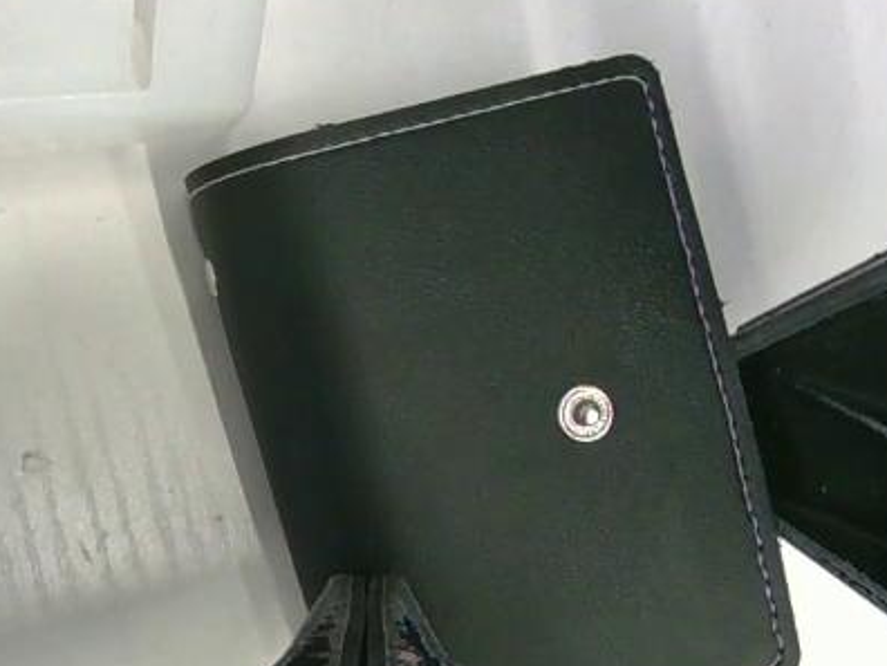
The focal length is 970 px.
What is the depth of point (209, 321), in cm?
15.9
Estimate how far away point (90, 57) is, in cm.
11.5
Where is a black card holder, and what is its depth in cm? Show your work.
Pixel: (453, 241)
Edges: (269, 487), (731, 360)
Span in the image = sqrt((731 - 269)**2 + (487 - 360)**2) = 479 px
Physical span ~ 7.7 cm
Depth = focal length * physical span / span in the image = 970 * 7.7 / 479 = 15.6 cm
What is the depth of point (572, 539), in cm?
15.7
